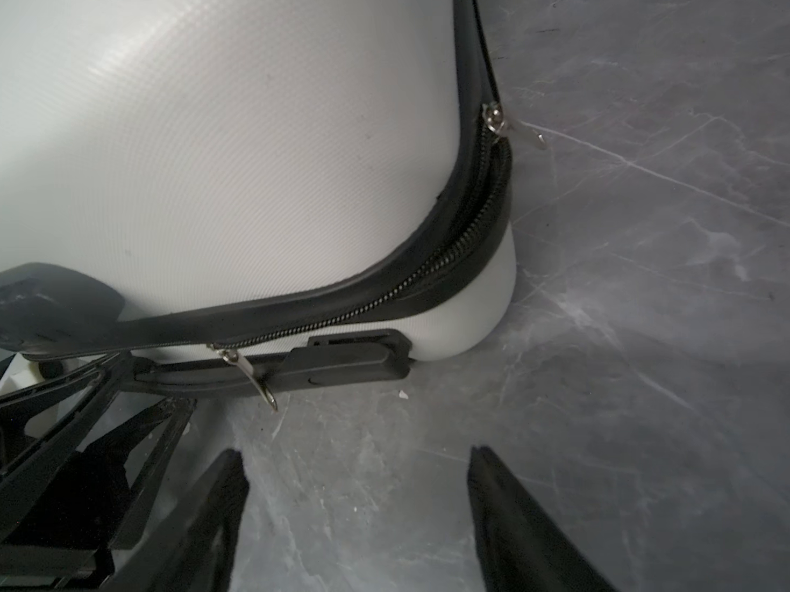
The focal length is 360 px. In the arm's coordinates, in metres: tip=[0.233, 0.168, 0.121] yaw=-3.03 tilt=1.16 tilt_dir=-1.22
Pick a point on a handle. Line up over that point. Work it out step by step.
Handle: pixel (344, 360)
Spot straight below the gripper: (459, 500)
Error right in the image ≈ -0.019 m
Error up in the image ≈ 0.041 m
Image right, in the arm's axes = (cos(yaw), sin(yaw)) = (cos(-3.03), sin(-3.03)) = (-0.994, -0.111)
Image up, in the arm's axes = (-sin(yaw), cos(yaw)) = (0.111, -0.994)
Move = error right × image right + error up × image up = -0.019 × (-0.994, -0.111) + 0.041 × (0.111, -0.994) = (0.023, -0.039) m
New position = tip + move = (0.233, 0.168) + (0.023, -0.039) = (0.256, 0.129) m
Distance to move = √(0.023² + (-0.039)²) = 0.045 m
Lined up before the move (within 0.02 m)? 0.045 ≥ 0.02, so no
